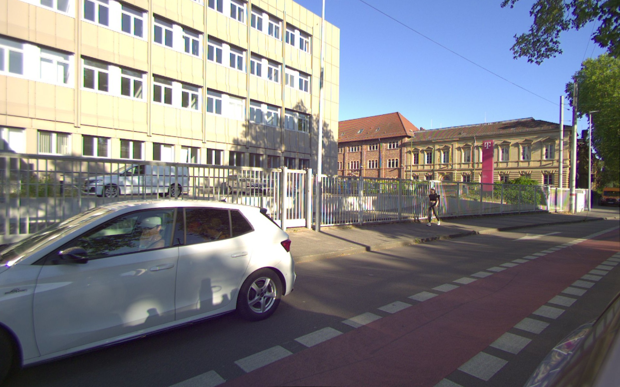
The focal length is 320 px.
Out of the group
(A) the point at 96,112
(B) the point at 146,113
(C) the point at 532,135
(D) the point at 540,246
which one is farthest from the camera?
(C) the point at 532,135

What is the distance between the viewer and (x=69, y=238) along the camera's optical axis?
2.73 meters

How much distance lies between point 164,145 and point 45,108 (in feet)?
26.5

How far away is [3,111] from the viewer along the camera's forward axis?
19.3m

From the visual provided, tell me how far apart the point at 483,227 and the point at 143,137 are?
23.9m

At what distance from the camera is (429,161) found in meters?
57.7

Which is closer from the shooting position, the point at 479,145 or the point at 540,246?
the point at 540,246

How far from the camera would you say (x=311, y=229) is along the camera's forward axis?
10883 millimetres

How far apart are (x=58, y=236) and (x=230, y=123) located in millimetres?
29072

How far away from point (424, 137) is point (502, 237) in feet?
166

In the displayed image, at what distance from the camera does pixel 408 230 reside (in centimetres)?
1165

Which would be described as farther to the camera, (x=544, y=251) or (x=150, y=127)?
(x=150, y=127)

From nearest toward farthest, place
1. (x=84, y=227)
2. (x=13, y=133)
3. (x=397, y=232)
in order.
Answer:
(x=84, y=227) < (x=397, y=232) < (x=13, y=133)

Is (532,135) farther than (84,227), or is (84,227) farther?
(532,135)

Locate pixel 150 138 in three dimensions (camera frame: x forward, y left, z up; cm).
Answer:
(2543, 1229, 389)

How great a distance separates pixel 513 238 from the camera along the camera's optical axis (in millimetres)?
10809

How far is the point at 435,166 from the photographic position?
56624 mm

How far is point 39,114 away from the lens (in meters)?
20.5

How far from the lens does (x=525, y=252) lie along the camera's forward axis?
27.1 ft

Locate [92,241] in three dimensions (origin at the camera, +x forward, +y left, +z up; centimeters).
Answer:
(400, 266, -62)

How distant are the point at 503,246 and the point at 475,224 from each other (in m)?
5.59

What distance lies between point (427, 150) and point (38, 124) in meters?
54.0

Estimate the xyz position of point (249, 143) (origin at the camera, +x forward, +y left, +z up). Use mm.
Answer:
(32167, 5653, 4507)
